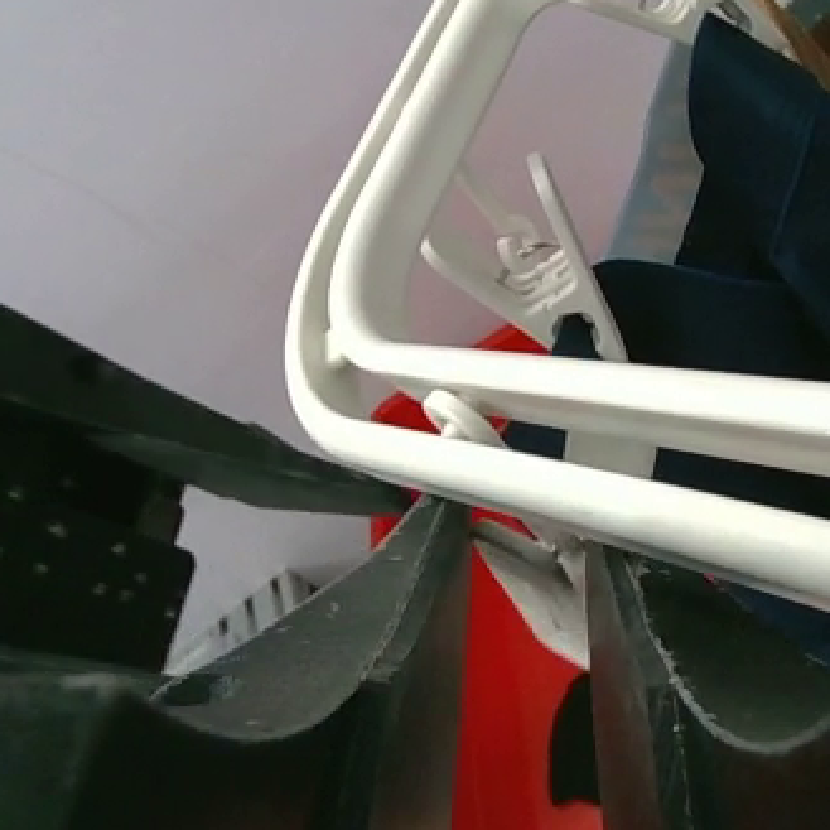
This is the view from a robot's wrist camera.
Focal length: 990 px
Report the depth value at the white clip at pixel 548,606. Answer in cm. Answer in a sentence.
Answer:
Measured from the camera, the white clip at pixel 548,606 is 15.5 centimetres away.
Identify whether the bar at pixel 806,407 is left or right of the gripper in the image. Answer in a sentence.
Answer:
To center on the bar at pixel 806,407, the arm must translate right.
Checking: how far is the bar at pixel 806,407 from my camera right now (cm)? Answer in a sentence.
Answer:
Along the camera's viewing axis, the bar at pixel 806,407 is 10.8 centimetres out.
